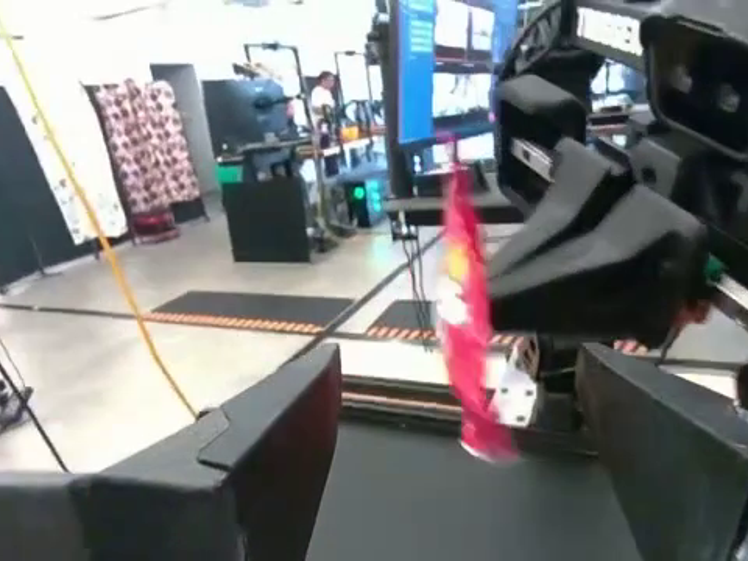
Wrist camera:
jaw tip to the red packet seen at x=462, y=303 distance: 1.6 cm.
